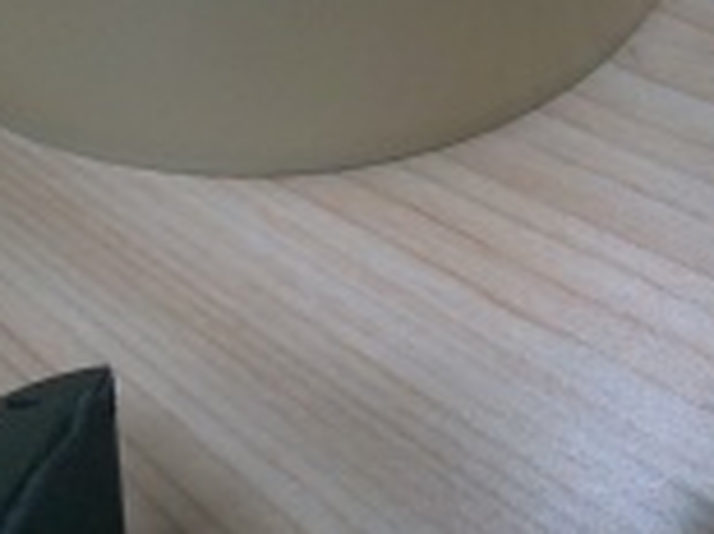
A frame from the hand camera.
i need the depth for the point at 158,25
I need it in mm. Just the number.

114

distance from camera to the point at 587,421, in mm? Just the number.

113

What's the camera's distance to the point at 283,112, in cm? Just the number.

12.5

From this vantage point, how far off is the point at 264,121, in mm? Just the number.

126

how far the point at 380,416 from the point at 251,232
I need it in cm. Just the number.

3.1

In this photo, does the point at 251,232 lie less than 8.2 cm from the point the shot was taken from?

No.

